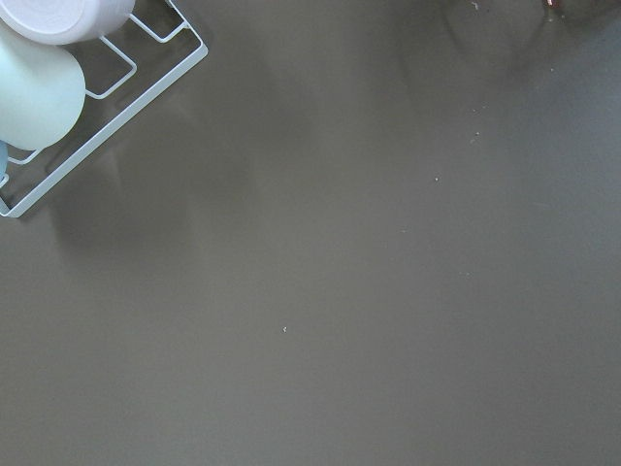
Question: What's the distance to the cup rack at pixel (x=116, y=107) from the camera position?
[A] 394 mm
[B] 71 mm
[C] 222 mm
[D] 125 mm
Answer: A

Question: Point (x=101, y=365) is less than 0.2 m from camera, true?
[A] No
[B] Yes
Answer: A

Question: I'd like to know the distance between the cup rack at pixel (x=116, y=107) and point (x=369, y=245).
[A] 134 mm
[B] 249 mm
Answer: B

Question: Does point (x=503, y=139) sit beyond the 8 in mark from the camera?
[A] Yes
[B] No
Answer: A

